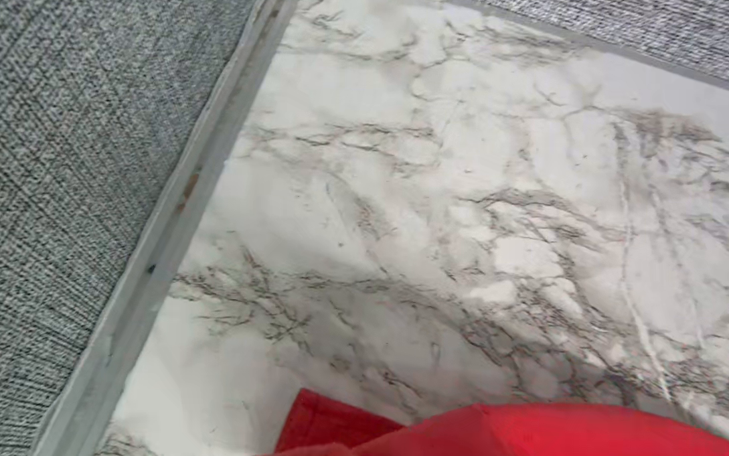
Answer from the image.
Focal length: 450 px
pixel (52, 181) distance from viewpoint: 11.0 inches
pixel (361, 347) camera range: 13.0 inches
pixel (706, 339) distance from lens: 15.0 inches
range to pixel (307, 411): 11.7 inches
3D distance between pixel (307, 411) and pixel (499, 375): 5.7 inches
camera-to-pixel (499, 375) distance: 13.4 inches
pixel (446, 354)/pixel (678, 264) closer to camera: pixel (446, 354)
